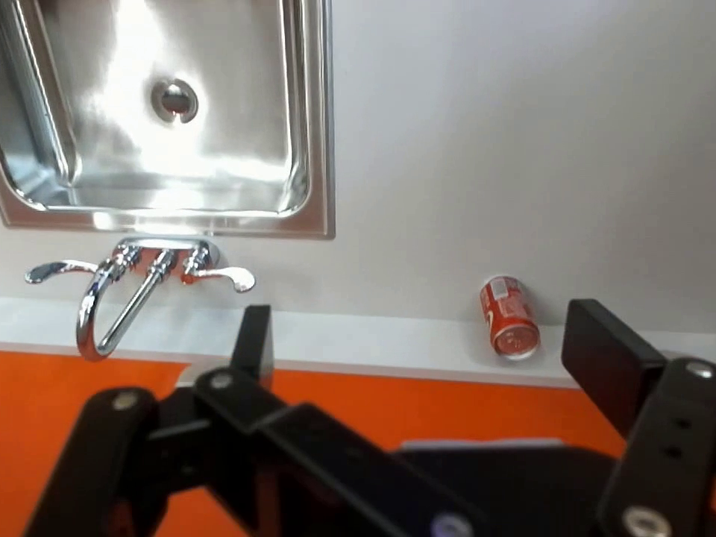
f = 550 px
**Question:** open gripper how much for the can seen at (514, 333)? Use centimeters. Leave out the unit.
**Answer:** 5

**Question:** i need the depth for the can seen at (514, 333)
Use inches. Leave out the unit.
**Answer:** 27

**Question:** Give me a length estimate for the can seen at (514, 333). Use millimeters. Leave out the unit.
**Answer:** 115

